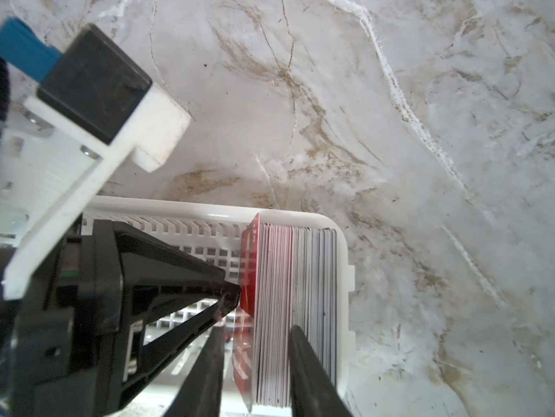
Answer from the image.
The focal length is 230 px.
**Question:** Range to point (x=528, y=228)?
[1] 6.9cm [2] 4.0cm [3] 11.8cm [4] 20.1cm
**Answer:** [4]

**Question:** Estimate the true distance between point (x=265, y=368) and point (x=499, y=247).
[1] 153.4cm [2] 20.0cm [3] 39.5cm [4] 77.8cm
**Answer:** [2]

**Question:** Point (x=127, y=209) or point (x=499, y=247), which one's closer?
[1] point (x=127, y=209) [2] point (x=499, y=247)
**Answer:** [1]

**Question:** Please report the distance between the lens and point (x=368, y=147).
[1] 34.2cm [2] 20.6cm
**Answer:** [2]

